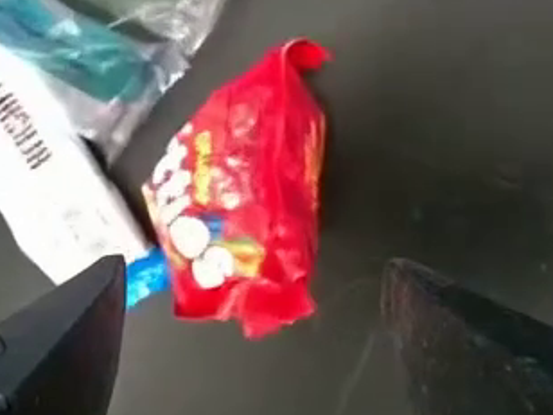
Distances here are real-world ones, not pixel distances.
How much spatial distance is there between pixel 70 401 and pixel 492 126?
0.387 ft

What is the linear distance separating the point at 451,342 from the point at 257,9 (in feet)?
0.325

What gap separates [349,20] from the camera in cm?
14.9

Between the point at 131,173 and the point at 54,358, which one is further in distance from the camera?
the point at 131,173

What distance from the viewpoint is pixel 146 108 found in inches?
6.12

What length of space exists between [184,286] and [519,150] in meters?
0.087

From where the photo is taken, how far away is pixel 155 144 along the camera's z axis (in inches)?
6.27

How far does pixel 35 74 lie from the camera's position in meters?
0.144

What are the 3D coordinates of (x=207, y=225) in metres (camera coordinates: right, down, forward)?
(-0.016, 0.004, 0.127)

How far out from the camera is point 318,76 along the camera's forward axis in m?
0.152

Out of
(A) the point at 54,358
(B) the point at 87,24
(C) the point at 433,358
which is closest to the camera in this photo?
(A) the point at 54,358

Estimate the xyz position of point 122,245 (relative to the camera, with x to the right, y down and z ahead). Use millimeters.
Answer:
(-43, 10, 158)

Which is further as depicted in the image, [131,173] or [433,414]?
[131,173]

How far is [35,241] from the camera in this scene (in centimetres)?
16.0

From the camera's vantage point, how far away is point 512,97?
148 mm

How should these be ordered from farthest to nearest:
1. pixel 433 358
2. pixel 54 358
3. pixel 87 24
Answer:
pixel 87 24 → pixel 433 358 → pixel 54 358

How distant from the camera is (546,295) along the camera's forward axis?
0.155 meters

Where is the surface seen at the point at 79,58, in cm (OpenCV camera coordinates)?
(-5.0, -3.8, 14.1)

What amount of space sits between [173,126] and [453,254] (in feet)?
0.262

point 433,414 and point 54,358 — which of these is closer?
point 54,358

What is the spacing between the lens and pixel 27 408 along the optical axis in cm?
5.9

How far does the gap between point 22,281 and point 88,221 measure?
0.115 ft

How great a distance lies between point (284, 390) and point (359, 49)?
0.311ft
